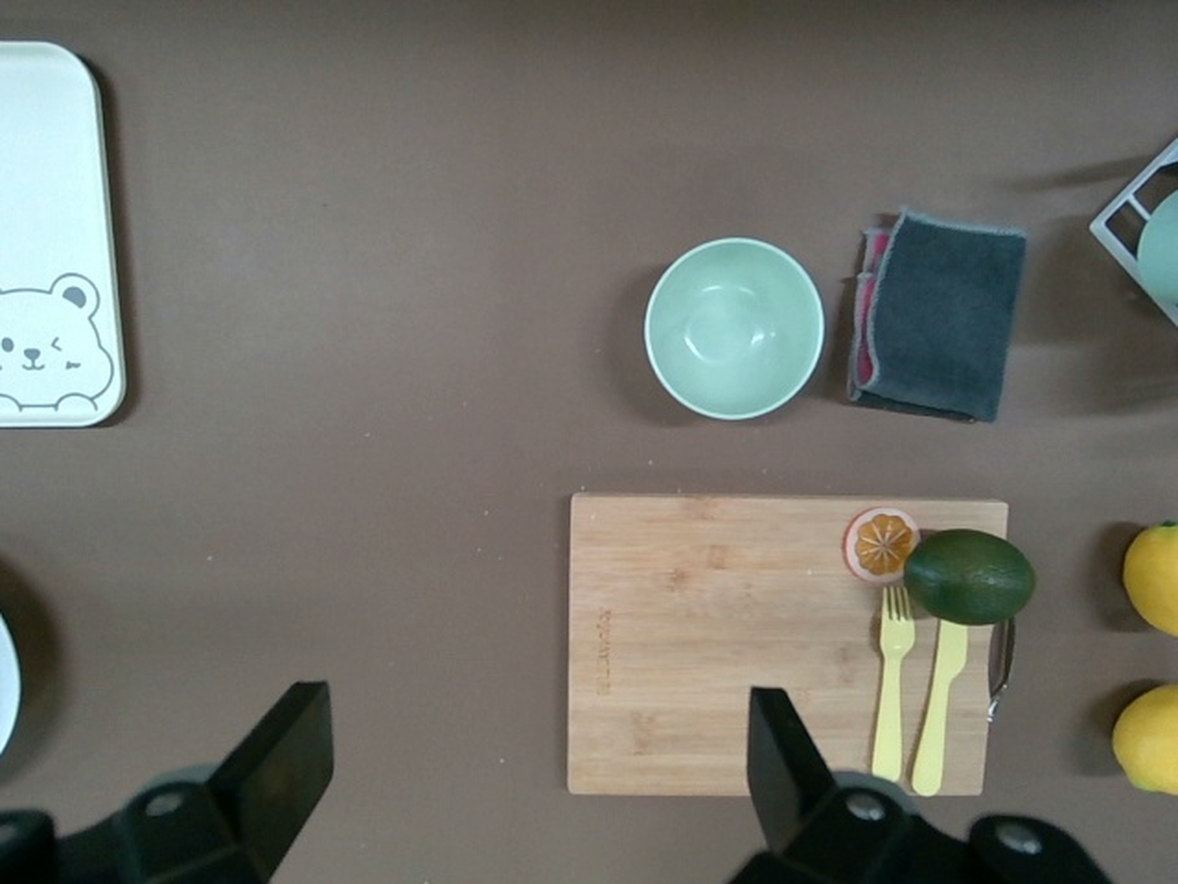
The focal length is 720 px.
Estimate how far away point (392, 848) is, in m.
0.575
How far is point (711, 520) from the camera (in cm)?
53.1
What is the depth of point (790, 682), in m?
0.546
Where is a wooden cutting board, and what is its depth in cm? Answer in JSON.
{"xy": [705, 599], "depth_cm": 53.7}
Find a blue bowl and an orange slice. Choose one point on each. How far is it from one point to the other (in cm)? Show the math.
Blue bowl: pixel (733, 312), depth ≈ 51.2 cm
Orange slice: pixel (880, 538), depth ≈ 52.8 cm
Offset in the image plane ≈ 20.0 cm
Depth offset = 52.8 - 51.2 = 1.6 cm
Straight-line distance = sqrt(offset in the image plane^2 + depth offset^2) = sqrt(20.0^2 + 1.6^2) = 20.1 cm
